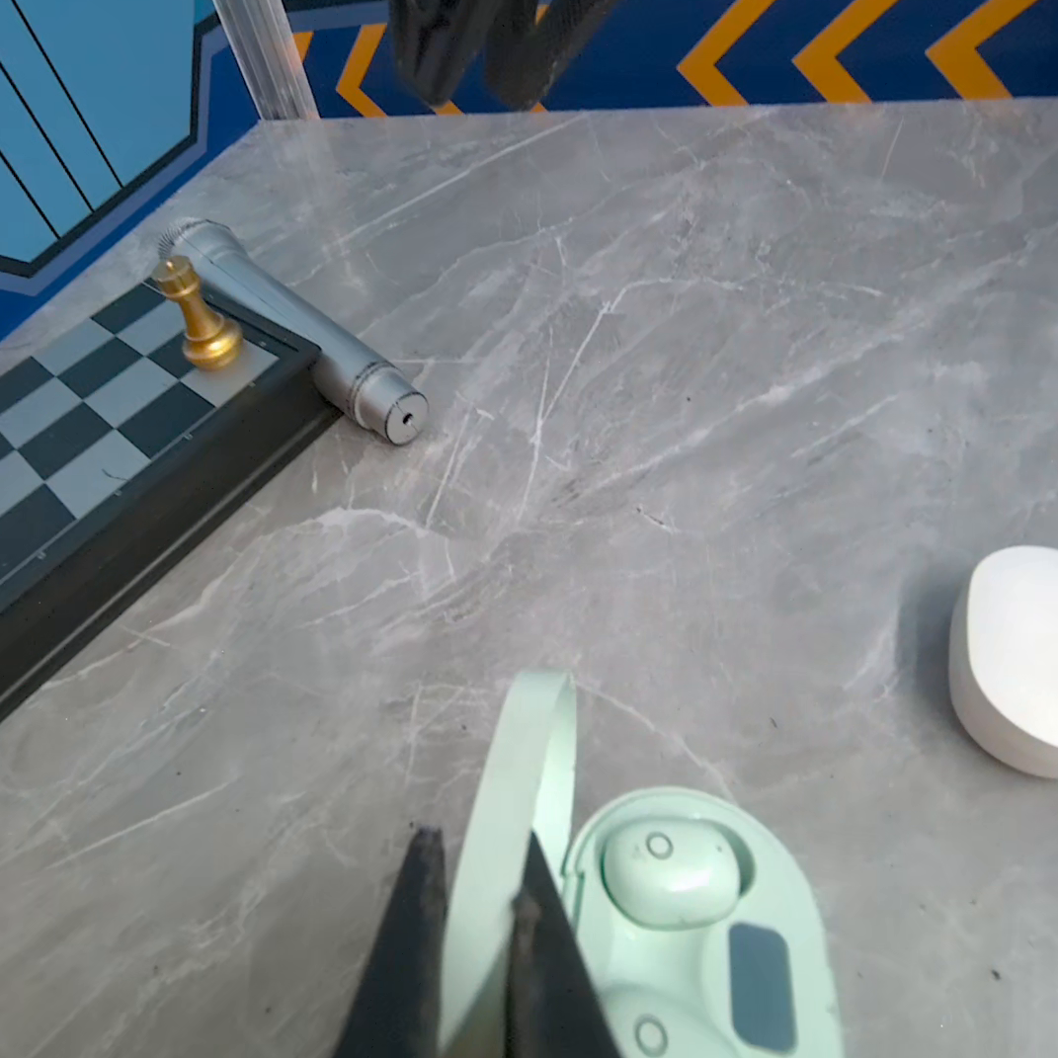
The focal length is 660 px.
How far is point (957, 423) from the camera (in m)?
0.259
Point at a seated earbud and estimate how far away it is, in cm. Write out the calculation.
Pixel: (672, 871)
Edges: (603, 873), (739, 873)
Size in pixels = 739 - 603 = 136 px
Actual size ≈ 2.2 cm
Distance = focal length · actual size / size in pixels = 660 · 2.2 / 136 = 10.7 cm
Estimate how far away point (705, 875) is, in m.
0.106
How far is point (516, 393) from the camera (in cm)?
32.2
